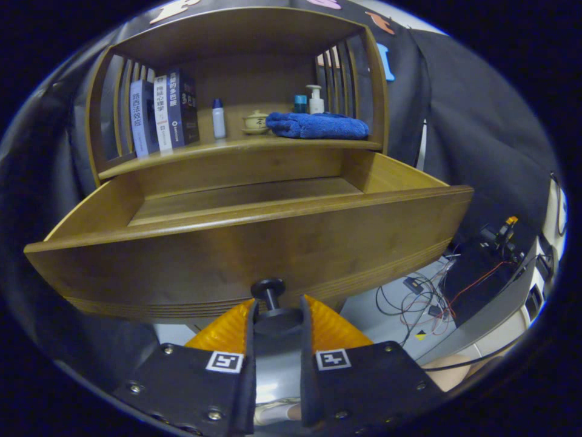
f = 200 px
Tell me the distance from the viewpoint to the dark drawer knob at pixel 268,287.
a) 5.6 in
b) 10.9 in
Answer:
a
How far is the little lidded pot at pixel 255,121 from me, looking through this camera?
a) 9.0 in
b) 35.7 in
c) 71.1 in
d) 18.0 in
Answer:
d
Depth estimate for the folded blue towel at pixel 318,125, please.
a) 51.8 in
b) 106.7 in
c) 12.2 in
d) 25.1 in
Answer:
c
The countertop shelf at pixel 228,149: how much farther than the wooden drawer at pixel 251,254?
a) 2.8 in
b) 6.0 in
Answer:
b
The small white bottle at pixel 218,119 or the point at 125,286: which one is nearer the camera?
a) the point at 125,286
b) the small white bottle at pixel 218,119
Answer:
a
